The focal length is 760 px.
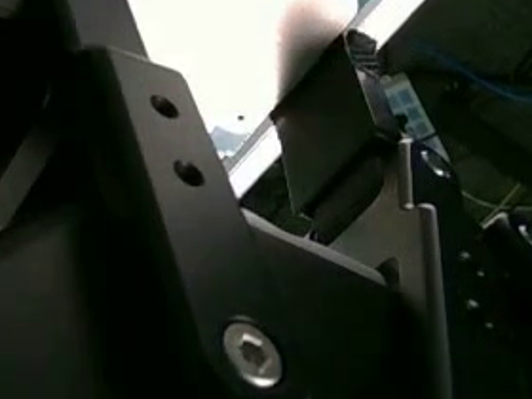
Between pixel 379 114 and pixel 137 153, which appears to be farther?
pixel 379 114

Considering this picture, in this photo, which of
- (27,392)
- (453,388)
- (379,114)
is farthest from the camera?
(379,114)

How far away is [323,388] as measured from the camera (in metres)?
0.084

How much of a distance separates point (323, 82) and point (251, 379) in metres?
0.096

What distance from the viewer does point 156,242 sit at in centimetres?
7.4

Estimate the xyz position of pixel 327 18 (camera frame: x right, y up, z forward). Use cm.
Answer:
(1.2, 3.7, 15.4)

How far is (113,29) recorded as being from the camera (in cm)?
10.3

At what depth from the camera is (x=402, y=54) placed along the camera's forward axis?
49.38 inches

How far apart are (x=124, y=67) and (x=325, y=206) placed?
0.197ft

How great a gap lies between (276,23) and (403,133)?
34mm

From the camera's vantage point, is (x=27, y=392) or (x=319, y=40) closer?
(x=27, y=392)

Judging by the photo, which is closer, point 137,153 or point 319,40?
point 137,153

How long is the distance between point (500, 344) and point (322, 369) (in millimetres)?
26

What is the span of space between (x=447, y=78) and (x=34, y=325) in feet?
4.205

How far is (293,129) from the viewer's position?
0.519 feet

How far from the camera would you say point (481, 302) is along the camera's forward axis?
0.103 meters

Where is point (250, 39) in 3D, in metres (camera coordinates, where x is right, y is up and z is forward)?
(-0.003, 0.032, 0.152)

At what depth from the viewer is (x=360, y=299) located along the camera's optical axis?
10.0cm

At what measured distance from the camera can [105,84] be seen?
89 mm

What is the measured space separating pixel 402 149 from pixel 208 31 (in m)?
0.045

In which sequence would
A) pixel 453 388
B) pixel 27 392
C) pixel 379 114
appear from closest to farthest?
pixel 27 392 → pixel 453 388 → pixel 379 114

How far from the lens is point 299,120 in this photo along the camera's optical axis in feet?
0.516

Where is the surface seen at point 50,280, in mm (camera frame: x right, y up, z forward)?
(-21, -8, 73)
